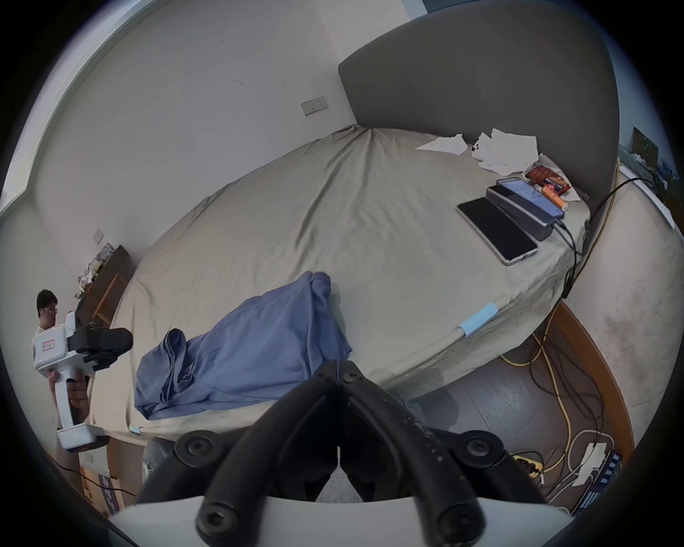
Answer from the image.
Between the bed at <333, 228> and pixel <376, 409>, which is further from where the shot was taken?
I'd go with the bed at <333, 228>.
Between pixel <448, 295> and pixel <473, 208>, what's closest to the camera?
Pixel <448, 295> is closer to the camera.
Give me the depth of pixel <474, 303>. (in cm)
21 cm or so.
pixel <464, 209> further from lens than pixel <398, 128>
no
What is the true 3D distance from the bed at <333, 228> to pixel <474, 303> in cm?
About 29 cm apart.
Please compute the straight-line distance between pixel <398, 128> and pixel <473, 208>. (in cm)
My estimate is 80 cm.
